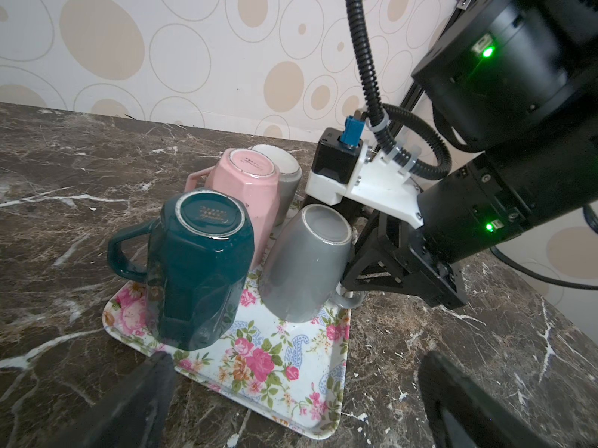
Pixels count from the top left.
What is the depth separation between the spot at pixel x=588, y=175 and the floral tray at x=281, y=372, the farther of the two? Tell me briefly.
About 9.7 cm further away.
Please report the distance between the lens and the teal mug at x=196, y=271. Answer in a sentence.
The camera is 16.3 cm from the teal mug at x=196, y=271.
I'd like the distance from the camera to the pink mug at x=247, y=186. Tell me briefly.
Around 22.5 cm.
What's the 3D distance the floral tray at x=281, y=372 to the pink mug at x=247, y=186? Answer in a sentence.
They're about 16.2 cm apart.
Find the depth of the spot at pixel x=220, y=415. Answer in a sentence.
The camera is 19.5 cm from the spot at pixel x=220, y=415.
